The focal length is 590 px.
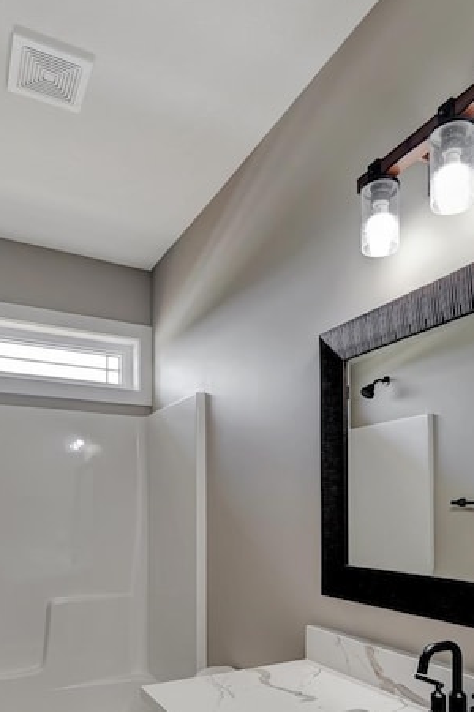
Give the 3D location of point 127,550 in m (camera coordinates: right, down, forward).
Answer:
(-0.57, 1.02, 2.91)

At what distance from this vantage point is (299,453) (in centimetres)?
181

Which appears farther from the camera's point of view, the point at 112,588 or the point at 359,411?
the point at 112,588

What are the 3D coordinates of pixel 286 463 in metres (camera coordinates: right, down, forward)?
(0.16, 0.36, 1.87)

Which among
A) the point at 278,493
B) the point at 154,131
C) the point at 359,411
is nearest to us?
the point at 359,411

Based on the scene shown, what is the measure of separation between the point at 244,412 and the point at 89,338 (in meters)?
1.31

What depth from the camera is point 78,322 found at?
3125 millimetres

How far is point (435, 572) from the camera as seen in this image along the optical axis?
4.12 ft

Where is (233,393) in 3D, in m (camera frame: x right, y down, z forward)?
(-0.01, 0.17, 2.28)

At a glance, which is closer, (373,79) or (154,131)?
(373,79)

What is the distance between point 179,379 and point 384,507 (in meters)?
1.57

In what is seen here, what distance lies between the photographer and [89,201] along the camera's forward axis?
107 inches

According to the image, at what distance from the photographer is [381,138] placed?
1.67 metres

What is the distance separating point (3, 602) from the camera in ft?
8.52

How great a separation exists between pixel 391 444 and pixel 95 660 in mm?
2057

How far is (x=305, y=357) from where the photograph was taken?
6.08ft

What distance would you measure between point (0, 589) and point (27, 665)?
15.3 inches

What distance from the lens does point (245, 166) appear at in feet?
7.93

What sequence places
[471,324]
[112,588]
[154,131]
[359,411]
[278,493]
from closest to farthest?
[471,324]
[359,411]
[278,493]
[154,131]
[112,588]

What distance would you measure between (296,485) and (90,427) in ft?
4.93

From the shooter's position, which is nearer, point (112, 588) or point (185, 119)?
point (185, 119)

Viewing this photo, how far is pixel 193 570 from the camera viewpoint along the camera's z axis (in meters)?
2.33

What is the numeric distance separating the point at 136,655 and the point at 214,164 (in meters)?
2.26
